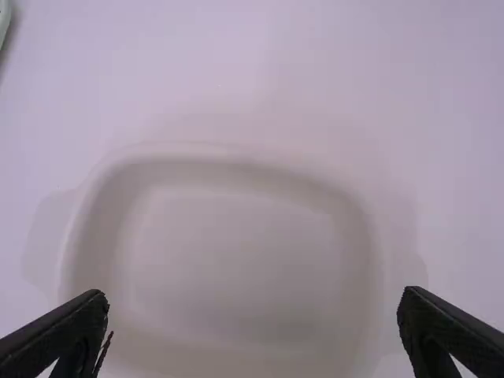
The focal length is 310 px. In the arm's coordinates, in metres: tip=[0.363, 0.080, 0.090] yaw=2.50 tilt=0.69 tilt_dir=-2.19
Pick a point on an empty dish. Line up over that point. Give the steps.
Empty dish: at (235, 252)
Where the gripper would land: (258, 283)
Offset right in the picture ≈ -0.015 m
Offset up in the picture ≈ 0.022 m
Picture right, in the arm's axes = (cos(yaw), sin(yaw)) = (cos(2.50), sin(2.50)) = (-0.801, 0.598)
Picture up, in the arm's axes = (-sin(yaw), cos(yaw)) = (-0.598, -0.801)
Move = offset right × picture right + offset up × picture up = -0.015 × (-0.801, 0.598) + 0.022 × (-0.598, -0.801) = (-0.001, -0.027) m
New position = tip + move = (0.363, 0.080) + (-0.001, -0.027) = (0.362, 0.053) m
Length of the move = √((-0.001)² + (-0.027)²) = 0.027 m
Already lined up (within 0.02 m)? 0.027 ≥ 0.02, so no
